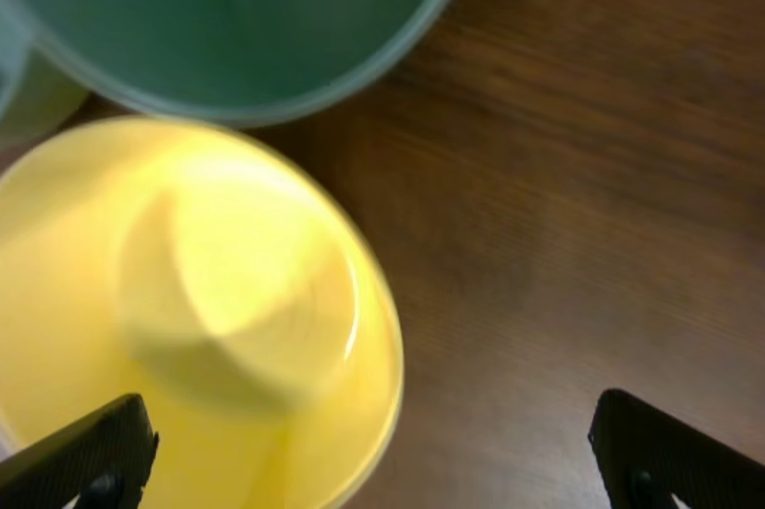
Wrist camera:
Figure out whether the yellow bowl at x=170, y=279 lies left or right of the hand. Easy: left.
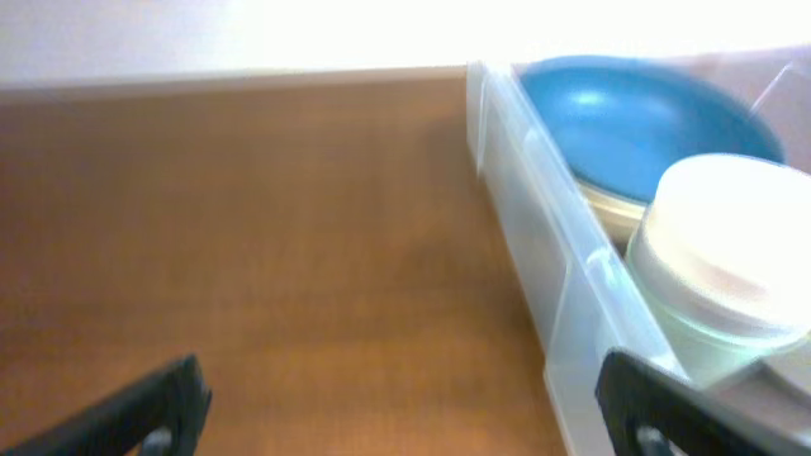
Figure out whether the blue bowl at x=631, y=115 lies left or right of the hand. Easy: right.
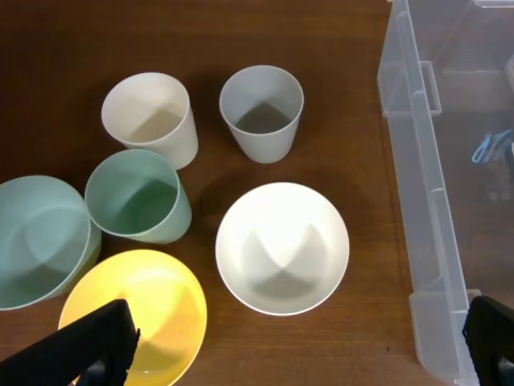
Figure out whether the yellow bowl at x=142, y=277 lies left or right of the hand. Easy: left.
